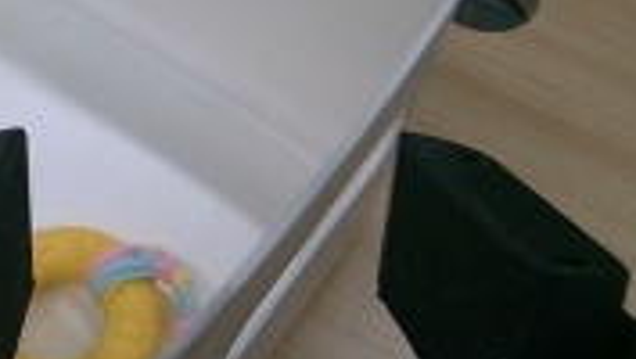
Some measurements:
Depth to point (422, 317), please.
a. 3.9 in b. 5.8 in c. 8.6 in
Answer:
a
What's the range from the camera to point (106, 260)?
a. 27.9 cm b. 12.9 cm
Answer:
a
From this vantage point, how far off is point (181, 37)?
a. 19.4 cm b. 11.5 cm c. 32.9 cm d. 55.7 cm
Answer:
c
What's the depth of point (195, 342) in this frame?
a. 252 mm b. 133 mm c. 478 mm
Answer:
b
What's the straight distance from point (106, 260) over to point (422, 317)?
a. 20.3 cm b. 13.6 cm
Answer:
a
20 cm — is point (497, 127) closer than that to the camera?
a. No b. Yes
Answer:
a
